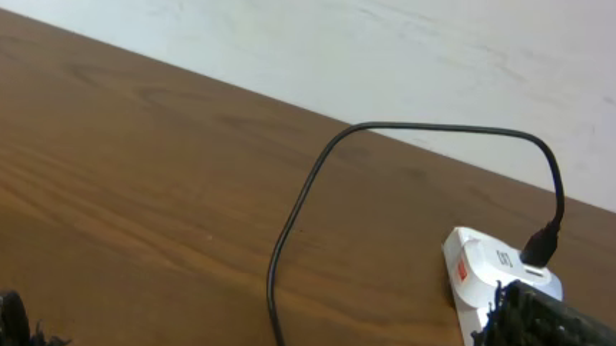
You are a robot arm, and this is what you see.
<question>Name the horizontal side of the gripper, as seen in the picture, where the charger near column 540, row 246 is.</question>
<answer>right</answer>
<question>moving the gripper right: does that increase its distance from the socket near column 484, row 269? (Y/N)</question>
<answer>N</answer>
